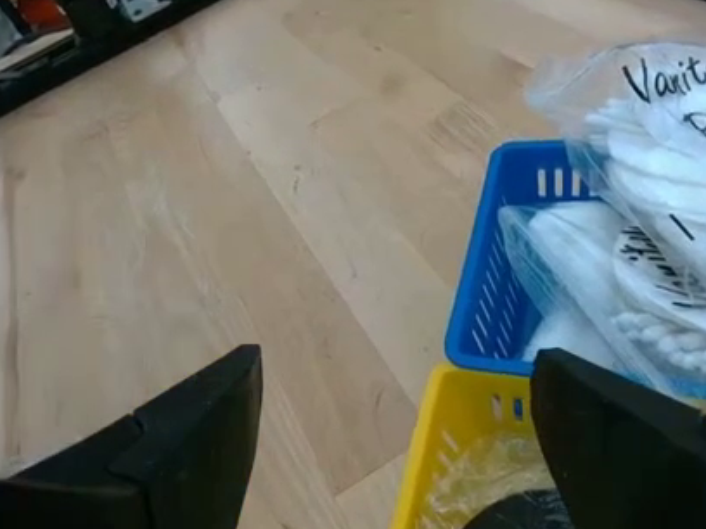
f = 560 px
Left or right of the gripper: the blue basket located at [530, 178]?
[A] right
[B] left
Answer: A
offset fingertips→the yellow basket located at [476, 400], gripper frame, all three axes
[A] 34 mm right, 47 mm down, 58 mm forward
[B] 34 mm left, 47 mm up, 58 mm forward
[C] 34 mm right, 47 mm up, 58 mm forward
[D] 34 mm left, 47 mm down, 58 mm forward
Answer: A
At what distance from the camera does the blue basket located at [530, 178] appear?
[A] 125 mm
[B] 238 mm
Answer: B
